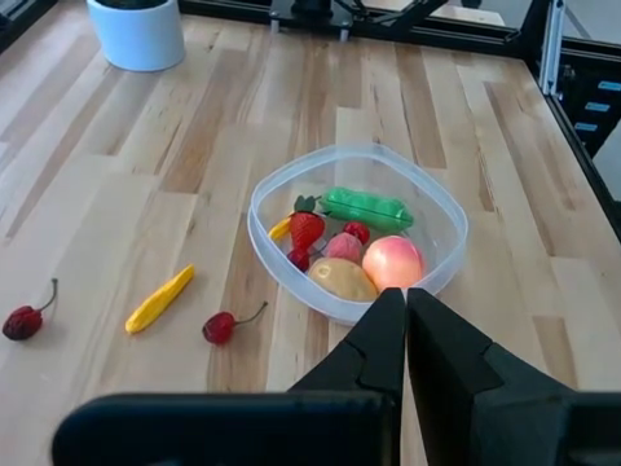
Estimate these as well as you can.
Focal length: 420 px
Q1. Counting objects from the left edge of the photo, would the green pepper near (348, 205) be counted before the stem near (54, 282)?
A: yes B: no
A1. B

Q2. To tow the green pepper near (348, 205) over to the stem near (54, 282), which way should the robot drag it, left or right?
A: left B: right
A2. A

